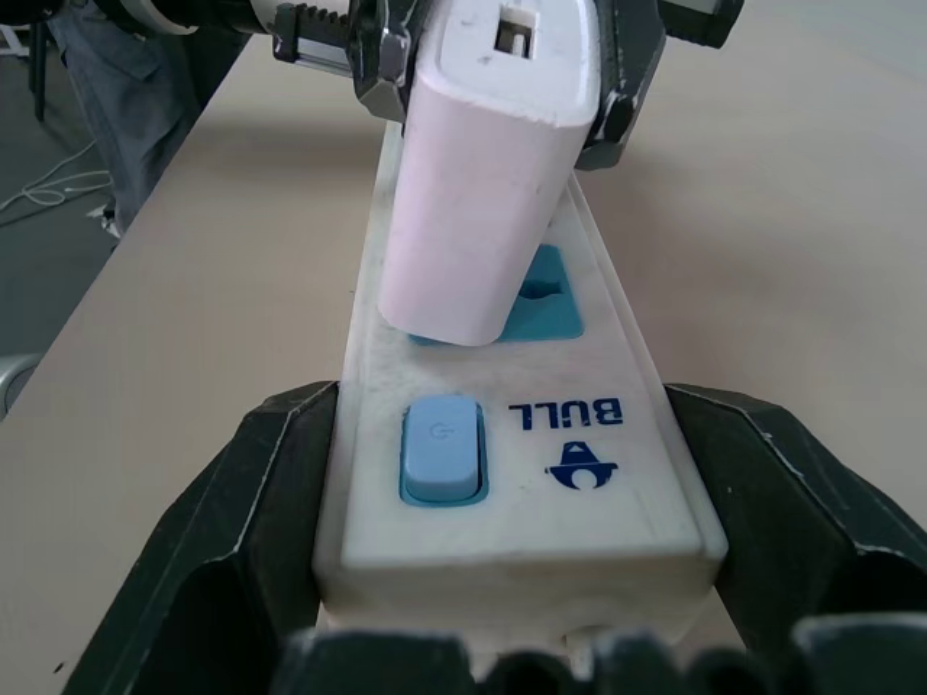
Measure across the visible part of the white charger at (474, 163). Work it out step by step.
Physical size ≈ 2.3 cm
Opposite edges: (403, 151), (567, 180)
Size in the image = √((567 − 403)² + (180 − 151)²) = 167 px
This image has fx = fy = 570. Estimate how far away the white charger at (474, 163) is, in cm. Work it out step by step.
Depth = focal length × physical size / size in the image = 570 × 2.3 / 167 = 7.9 cm
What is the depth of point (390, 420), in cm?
9.0
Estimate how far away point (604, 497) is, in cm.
7.9
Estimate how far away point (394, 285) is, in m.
0.093
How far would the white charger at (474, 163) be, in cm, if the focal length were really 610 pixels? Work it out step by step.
Depth = focal length × physical size / size in the image = 610 × 2.3 / 167 = 8.4 cm
